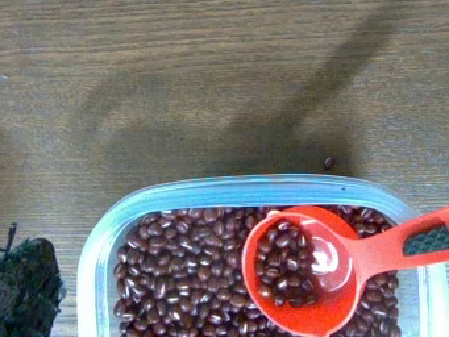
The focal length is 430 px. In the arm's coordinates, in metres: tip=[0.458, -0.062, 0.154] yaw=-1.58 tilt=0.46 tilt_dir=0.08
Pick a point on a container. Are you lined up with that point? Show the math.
Container: pixel (269, 190)
Spot straight below the gripper: (277, 196)
Offset right in the picture ~ -0.004 m
Offset up in the picture ~ 0.002 m
Picture right, in the arm's axes = (cos(yaw), sin(yaw)) = (cos(-1.58), sin(-1.58)) = (-0.009, -1.000)
Picture up, in the arm's axes = (-sin(yaw), cos(yaw)) = (1.000, -0.009)
Move = offset right * picture right + offset up * picture up = -0.004 * (-0.009, -1.000) + 0.002 * (1.000, -0.009) = (0.002, 0.004) m
New position = tip + move = (0.458, -0.062) + (0.002, 0.004) = (0.460, -0.058) m
Length of the move = sqrt(0.002**2 + 0.004**2) = 0.004 m
Lined up (within 0.02 m)? 0.004 < 0.02, so yes
